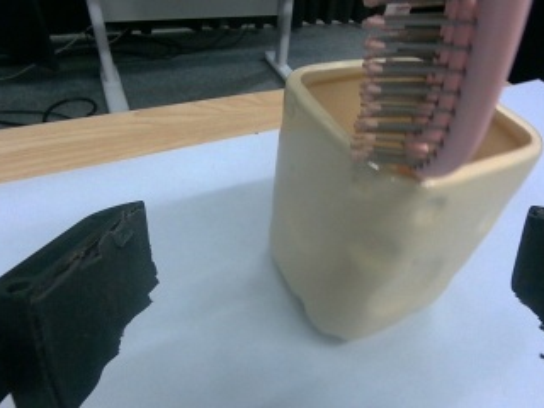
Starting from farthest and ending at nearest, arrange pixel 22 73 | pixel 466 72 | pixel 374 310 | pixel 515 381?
pixel 22 73, pixel 515 381, pixel 374 310, pixel 466 72

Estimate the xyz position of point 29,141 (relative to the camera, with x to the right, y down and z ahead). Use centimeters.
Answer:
(-19.5, -5.0, 31.1)

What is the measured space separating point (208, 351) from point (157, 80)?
1.594 m

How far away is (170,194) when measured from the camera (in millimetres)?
252

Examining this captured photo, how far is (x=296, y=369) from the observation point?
0.176 m

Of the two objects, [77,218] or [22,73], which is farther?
[22,73]

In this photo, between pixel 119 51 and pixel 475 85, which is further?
pixel 119 51

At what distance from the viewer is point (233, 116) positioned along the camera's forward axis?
1.188 feet

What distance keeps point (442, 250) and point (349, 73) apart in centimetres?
8.6

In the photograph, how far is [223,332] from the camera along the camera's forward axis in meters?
0.187

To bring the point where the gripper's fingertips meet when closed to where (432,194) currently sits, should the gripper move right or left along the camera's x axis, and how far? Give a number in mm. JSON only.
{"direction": "right", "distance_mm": 32}

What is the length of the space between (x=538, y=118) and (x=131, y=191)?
1.328 ft

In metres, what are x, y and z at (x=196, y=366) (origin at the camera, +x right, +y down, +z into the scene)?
(-0.035, 0.076, 0.174)

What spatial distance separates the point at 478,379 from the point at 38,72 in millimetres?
1824

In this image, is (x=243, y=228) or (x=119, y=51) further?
(x=119, y=51)

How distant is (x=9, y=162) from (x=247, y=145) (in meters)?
0.179

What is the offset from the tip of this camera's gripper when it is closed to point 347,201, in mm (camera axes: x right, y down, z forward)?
(8, -9, 12)

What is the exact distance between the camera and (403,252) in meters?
0.127

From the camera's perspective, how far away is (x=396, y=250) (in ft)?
0.416

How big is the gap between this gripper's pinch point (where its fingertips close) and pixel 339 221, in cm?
2.1

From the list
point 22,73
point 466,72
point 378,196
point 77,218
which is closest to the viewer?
point 466,72

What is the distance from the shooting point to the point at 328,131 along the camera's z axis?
0.123 metres

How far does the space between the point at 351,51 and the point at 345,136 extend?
2.068m

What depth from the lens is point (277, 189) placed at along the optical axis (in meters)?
0.177

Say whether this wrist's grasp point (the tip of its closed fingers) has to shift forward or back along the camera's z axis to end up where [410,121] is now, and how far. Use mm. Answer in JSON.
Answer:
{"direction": "back", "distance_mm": 24}

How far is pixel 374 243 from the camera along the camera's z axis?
0.416 ft

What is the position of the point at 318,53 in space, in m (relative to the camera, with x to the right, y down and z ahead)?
(0.248, -0.792, 1.928)
